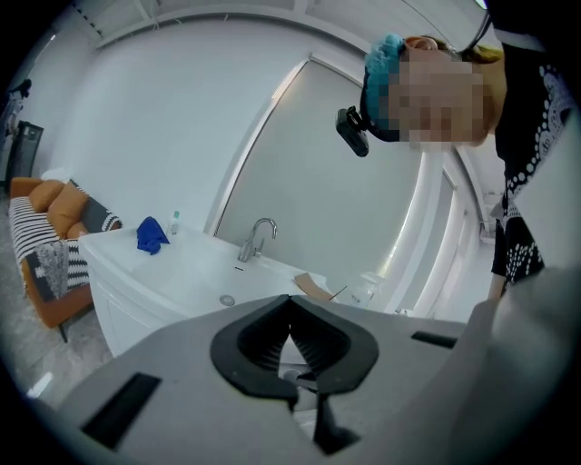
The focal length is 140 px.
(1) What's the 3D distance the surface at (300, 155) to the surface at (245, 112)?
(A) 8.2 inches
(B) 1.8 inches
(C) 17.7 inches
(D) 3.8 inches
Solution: (C) 17.7 inches
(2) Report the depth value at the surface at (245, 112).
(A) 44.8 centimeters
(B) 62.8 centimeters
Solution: (B) 62.8 centimeters
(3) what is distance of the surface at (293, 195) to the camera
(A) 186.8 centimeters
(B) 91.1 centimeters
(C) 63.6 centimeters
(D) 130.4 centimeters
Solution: (B) 91.1 centimeters
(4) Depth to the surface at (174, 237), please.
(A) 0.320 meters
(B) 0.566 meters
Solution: (B) 0.566 meters
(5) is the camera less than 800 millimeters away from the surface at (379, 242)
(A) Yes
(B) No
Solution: (B) No
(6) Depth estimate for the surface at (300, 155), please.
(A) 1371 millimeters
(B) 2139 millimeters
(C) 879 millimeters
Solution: (C) 879 millimeters
